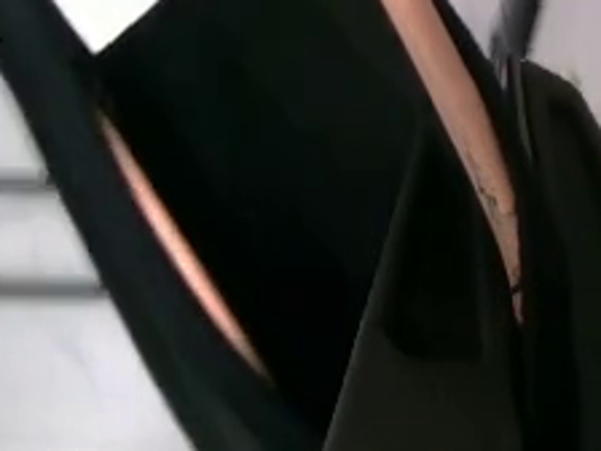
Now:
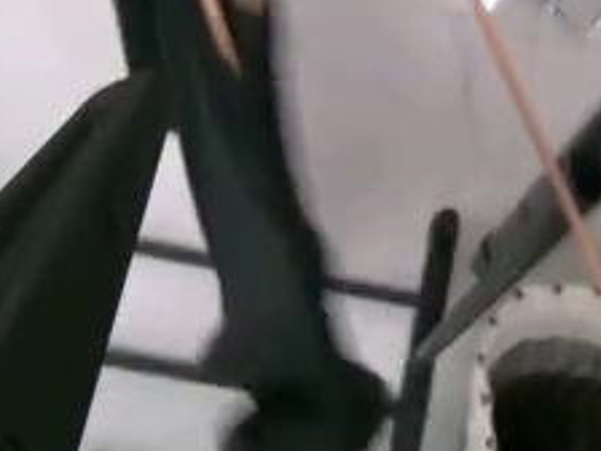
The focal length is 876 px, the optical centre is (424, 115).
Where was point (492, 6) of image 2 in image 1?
out of view
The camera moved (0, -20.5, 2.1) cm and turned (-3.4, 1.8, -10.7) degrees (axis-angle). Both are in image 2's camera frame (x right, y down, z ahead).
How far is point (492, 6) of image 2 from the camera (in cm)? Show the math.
In image 1: out of view, so can't triangulate
Depth by eye: about 137.1 cm
